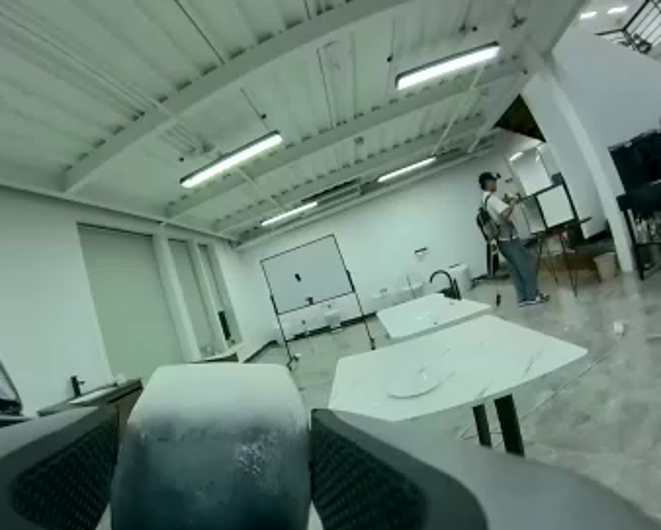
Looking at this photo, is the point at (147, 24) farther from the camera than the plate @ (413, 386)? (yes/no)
Yes.
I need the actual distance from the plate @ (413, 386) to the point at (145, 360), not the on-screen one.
Approximately 3.3 m.
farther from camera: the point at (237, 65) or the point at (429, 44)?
The point at (429, 44).
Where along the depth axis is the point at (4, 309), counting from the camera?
Approximately 1.3 m.
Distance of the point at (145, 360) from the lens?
Approximately 3.0 m.
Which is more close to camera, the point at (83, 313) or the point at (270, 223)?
The point at (83, 313).
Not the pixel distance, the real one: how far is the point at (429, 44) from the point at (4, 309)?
Approximately 4.6 m.
